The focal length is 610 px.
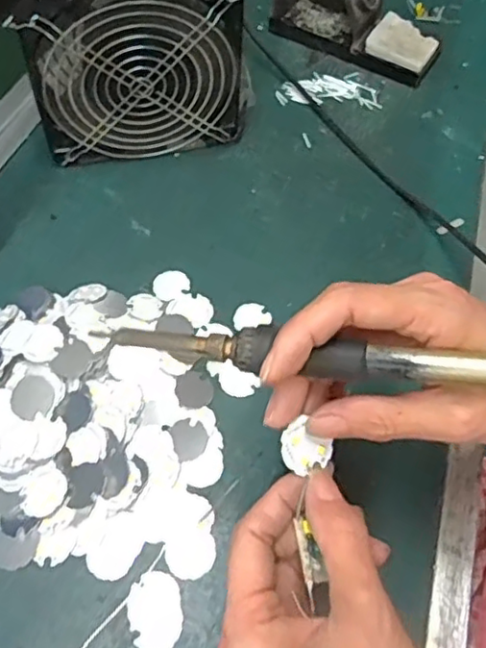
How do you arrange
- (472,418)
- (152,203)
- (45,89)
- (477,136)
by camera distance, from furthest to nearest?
(477,136) > (152,203) > (45,89) > (472,418)

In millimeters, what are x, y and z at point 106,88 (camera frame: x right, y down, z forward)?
(-98, -169, 414)

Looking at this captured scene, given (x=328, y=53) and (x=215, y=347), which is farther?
(x=328, y=53)

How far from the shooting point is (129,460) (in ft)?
1.191

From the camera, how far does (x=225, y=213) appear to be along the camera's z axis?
45.7 centimetres

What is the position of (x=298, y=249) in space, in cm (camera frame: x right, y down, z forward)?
(4.1, -5.8, 44.8)

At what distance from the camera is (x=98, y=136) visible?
44.9cm

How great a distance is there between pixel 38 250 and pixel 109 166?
8.8cm

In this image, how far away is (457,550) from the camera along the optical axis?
355mm

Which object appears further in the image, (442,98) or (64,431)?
(442,98)

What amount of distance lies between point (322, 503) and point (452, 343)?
8.3 cm

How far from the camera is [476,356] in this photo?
0.251m

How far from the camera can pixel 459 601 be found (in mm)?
344

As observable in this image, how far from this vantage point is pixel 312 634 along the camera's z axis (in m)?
0.249

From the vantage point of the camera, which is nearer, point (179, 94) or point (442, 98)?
point (179, 94)

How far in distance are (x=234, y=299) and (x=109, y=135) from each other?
162mm

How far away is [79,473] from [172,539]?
0.202 feet

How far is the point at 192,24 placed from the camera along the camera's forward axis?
38.2cm

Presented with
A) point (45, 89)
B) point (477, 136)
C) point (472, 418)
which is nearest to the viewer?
point (472, 418)

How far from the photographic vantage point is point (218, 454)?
37.4cm

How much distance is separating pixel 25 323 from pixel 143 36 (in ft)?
0.665

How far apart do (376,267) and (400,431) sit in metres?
0.201

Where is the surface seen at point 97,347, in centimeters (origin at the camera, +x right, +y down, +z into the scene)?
(-8.9, 1.1, 38.6)
